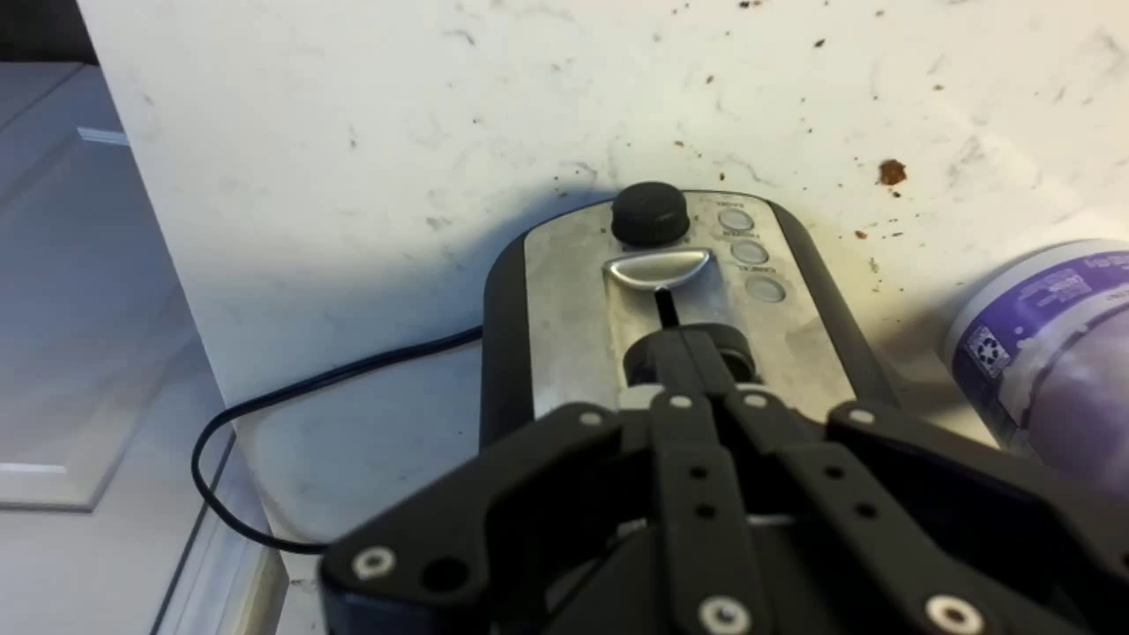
Prompt: How wide must the gripper open to fit around the round black knob? Give it in m. Format: JSON
Response: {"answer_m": 0.027}

Prompt: How far does the round black knob lie from the point of view of this shot? Give it in m. Format: JSON
Response: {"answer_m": 0.230}

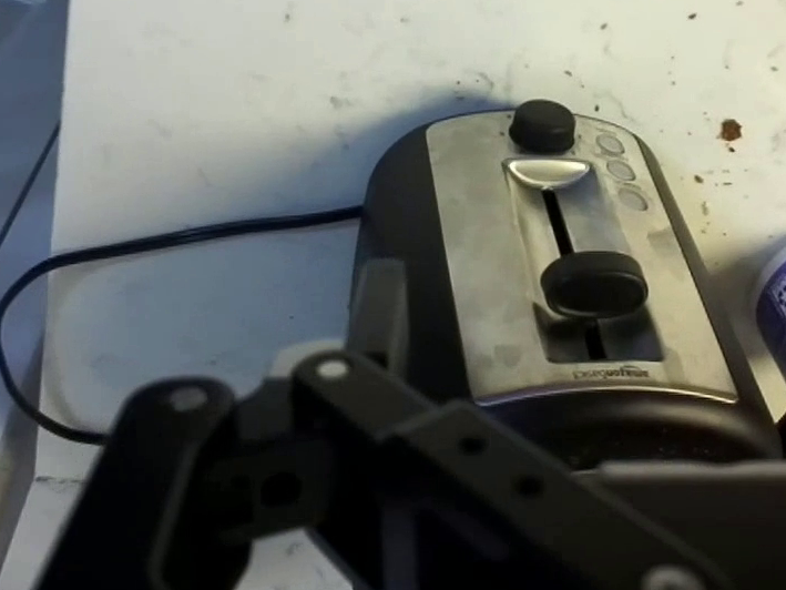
Prompt: How wide must the gripper open to fit around the lever? Give it in m. Format: JSON
Response: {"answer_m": 0.023}

Prompt: How far does the lever lie from the point of view of this shot? Give it in m. Format: JSON
Response: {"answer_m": 0.271}

